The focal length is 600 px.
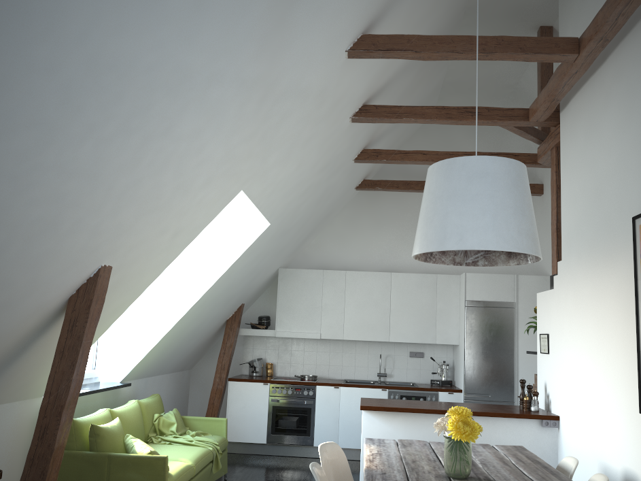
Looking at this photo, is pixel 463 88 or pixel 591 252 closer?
pixel 591 252

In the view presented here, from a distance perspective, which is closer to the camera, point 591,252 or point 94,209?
point 94,209

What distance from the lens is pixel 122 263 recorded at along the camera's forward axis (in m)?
3.92

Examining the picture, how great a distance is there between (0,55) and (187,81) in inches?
42.2

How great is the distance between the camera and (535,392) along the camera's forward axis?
5355 millimetres

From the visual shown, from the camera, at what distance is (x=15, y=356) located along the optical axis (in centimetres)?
368

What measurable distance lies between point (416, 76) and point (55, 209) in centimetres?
450

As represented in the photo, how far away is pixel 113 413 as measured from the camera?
503cm

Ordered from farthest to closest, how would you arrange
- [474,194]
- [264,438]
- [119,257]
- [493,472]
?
[264,438], [119,257], [493,472], [474,194]

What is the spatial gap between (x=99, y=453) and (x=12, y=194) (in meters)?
2.47

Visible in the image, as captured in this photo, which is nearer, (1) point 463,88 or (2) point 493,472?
(2) point 493,472

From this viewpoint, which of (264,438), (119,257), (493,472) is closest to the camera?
(493,472)

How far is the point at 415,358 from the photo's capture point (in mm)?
8189

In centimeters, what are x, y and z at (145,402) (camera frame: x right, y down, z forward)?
(-168, 155, 579)

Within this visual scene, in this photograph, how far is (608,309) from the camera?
13.5 ft

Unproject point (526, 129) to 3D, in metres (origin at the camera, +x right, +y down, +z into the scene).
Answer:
(1.98, -1.06, 5.77)

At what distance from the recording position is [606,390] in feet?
13.4

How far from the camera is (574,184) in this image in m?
4.88

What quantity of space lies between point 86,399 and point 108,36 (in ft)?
12.7

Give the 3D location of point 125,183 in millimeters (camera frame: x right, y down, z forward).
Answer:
(-1027, -300, 3195)

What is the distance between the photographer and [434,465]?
11.3 ft

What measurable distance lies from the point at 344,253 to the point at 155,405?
138 inches

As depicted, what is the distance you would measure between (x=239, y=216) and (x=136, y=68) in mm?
3217
